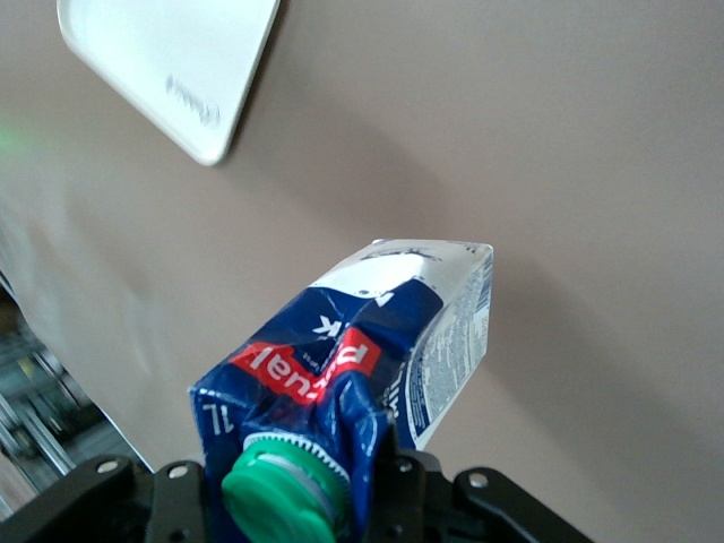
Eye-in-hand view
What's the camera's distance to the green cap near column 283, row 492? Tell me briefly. Depth: 10.5 cm.
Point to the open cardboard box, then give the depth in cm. I don't see the open cardboard box anywhere in the frame.
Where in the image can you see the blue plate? This image doesn't seem to have a blue plate in it.
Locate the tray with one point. column 158, row 68
